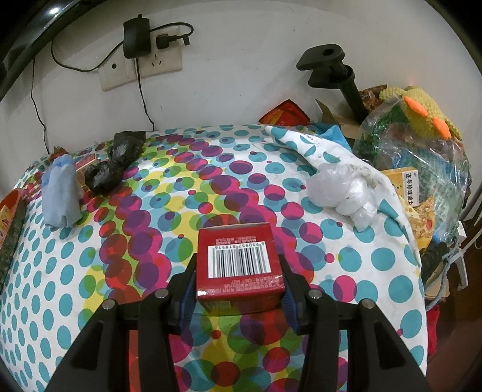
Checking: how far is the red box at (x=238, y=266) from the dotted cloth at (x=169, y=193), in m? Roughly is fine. 0.14 m
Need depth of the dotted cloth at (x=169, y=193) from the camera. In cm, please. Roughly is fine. 19 cm
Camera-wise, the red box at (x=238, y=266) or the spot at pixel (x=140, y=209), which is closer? the red box at (x=238, y=266)
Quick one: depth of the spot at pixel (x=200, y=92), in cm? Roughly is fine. 28 cm
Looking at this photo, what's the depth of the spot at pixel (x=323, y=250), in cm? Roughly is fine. 14 cm
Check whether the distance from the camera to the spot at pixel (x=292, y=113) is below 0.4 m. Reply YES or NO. YES
